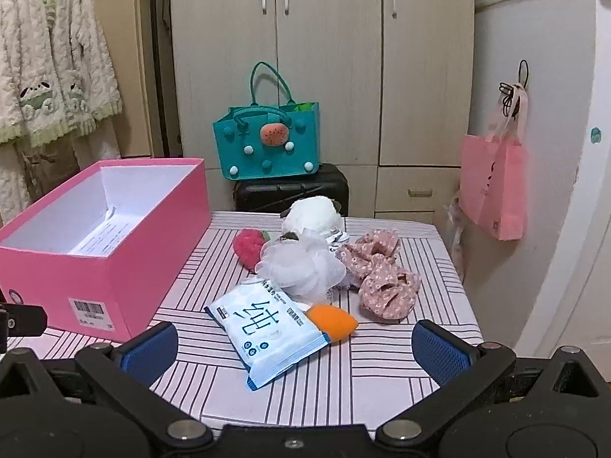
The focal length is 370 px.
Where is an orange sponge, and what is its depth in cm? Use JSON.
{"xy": [329, 319], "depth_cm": 34.4}
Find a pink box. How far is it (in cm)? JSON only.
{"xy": [123, 202], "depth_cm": 59.2}
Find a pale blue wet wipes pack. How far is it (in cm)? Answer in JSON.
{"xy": [270, 332], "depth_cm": 33.5}
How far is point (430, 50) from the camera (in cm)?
105.4
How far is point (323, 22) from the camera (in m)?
1.016
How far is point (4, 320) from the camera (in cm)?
13.4
